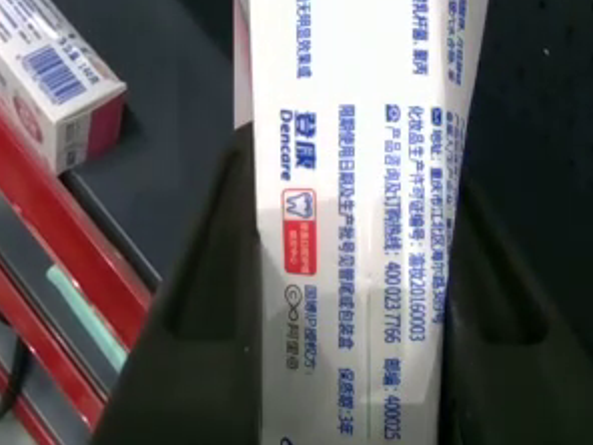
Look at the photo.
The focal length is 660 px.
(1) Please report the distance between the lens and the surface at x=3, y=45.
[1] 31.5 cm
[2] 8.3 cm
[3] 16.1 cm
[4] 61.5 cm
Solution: [1] 31.5 cm
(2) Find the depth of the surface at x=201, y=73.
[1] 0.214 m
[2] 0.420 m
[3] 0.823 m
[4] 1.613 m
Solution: [2] 0.420 m
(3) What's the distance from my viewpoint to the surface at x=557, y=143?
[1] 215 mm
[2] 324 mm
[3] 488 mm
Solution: [3] 488 mm
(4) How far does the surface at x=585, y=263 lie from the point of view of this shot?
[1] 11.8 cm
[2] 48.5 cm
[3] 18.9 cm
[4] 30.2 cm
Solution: [2] 48.5 cm
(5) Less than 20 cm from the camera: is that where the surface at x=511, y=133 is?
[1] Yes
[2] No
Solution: [2] No
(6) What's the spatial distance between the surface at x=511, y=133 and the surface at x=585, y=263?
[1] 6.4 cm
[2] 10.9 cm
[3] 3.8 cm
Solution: [2] 10.9 cm
